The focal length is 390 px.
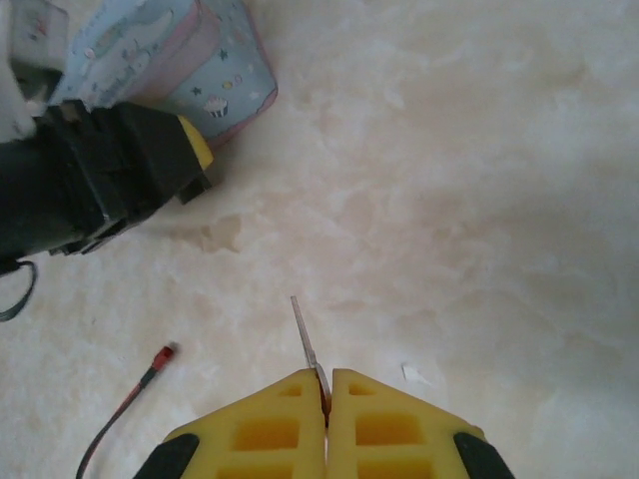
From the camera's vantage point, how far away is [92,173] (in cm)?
18.0

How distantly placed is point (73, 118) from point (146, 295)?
15.6cm

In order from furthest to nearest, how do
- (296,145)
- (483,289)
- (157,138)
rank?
(296,145)
(157,138)
(483,289)

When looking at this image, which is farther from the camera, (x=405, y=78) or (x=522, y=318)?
(x=405, y=78)

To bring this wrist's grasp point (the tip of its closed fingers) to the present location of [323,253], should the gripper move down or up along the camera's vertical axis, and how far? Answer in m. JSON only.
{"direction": "up", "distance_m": 0.029}

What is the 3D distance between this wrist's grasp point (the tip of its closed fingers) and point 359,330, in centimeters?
11.0

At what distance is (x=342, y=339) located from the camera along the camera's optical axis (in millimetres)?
204

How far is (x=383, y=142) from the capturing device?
0.222 m

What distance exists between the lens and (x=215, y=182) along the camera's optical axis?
29.3 centimetres

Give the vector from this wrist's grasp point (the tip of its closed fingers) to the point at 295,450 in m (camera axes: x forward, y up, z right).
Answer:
(-0.034, 0.004, -0.004)

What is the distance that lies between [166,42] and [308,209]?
126 mm

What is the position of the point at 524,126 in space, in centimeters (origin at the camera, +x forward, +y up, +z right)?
(18.2, 5.5, 9.6)

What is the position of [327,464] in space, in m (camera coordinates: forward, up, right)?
(0.056, -0.032, 0.001)

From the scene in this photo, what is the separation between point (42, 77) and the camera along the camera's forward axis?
0.205 m

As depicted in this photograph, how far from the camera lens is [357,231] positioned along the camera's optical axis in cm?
21.6

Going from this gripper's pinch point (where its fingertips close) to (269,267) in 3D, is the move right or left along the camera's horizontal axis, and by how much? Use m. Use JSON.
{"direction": "left", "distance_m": 0.032}

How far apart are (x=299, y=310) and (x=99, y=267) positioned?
0.229 meters

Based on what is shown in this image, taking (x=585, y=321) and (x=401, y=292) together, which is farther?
(x=401, y=292)

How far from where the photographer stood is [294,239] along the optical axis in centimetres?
23.9

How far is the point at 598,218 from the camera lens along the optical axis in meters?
0.157

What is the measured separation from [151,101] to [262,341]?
16.2cm

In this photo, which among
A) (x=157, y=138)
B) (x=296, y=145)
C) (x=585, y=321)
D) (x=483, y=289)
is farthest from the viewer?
(x=296, y=145)

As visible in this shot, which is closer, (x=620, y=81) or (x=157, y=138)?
(x=620, y=81)

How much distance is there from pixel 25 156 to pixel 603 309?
0.256 m

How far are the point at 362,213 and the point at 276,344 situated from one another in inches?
3.55

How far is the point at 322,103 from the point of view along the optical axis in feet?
0.835

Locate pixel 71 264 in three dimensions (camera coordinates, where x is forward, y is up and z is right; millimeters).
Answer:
(379, -21, -242)
